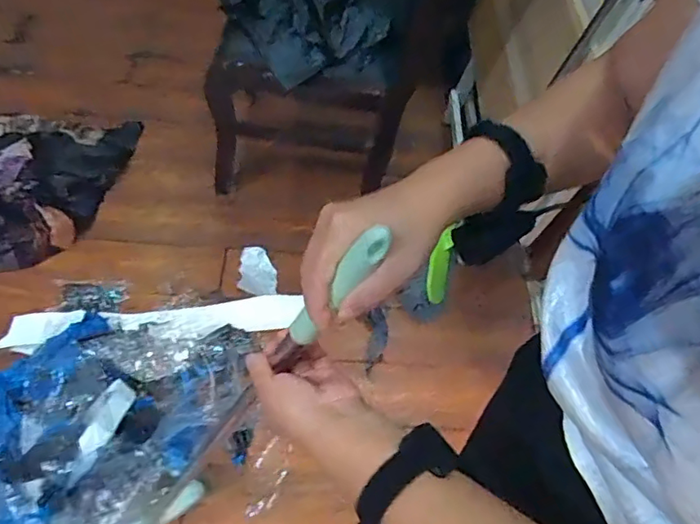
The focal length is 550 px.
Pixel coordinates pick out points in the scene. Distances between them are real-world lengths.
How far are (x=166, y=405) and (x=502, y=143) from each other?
94.1 centimetres

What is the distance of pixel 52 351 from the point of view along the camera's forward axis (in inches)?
45.46

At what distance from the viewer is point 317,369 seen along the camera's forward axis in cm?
45.6

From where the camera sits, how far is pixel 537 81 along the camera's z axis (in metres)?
1.251

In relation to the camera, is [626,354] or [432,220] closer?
[626,354]

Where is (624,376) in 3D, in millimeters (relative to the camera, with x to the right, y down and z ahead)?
(121, 50, 247)

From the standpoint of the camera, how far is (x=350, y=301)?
358 mm

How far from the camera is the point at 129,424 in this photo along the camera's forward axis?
107.1cm

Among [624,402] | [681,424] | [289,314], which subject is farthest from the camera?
[289,314]

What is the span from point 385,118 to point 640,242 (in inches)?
41.32

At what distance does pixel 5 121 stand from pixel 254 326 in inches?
36.97

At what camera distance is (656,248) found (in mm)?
253

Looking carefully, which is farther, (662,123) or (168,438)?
(168,438)

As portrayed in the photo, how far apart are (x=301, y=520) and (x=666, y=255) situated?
3.274 feet

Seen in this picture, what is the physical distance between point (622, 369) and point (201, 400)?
0.973m

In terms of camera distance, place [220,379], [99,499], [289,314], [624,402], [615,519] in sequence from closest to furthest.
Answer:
[624,402]
[615,519]
[99,499]
[220,379]
[289,314]

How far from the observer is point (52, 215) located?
1.281 metres

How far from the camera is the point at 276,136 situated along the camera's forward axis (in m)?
1.417

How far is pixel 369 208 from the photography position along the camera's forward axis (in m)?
0.359

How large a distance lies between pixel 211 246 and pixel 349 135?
0.458 m

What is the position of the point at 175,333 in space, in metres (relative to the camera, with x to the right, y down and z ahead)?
(-0.391, 0.160, 1.219)

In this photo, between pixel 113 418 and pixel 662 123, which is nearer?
pixel 662 123

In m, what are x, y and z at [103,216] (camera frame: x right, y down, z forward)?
(-0.638, -0.118, 1.391)
